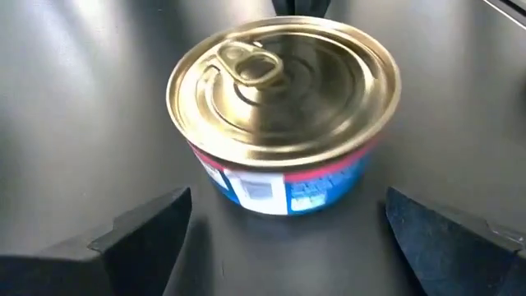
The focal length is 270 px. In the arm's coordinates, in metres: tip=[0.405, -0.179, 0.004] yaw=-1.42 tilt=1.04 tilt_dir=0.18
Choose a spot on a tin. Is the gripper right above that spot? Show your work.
Tin: at (283, 90)
Where the gripper would land: (289, 196)
Gap right in the picture ~ -0.001 m
Gap up in the picture ~ 0.022 m
Picture right, in the arm's axes = (cos(yaw), sin(yaw)) = (cos(-1.42), sin(-1.42)) = (0.150, -0.989)
Picture up, in the arm's axes = (-sin(yaw), cos(yaw)) = (0.989, 0.150)
Move = gap right * picture right + gap up * picture up = -0.001 * (0.150, -0.989) + 0.022 * (0.989, 0.150) = (0.022, 0.004) m
Goal = tip + move = (0.405, -0.179) + (0.022, 0.004) = (0.427, -0.175) m
Distance to move = sqrt(0.022**2 + 0.004**2) = 0.022 m
Lined up (within 0.02 m)? 0.022 >= 0.02, so no
